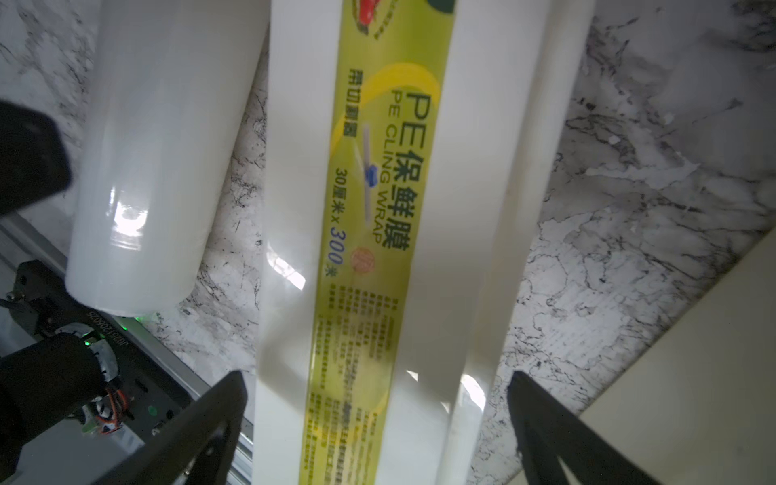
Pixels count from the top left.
How much further along its pointing direction must the tool tip go to reach the level of the yellow-green label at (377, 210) in cm? Answer: 1.2 cm
in gripper-cam coordinates, is the yellow-green label an up move or a down move? Answer: Up
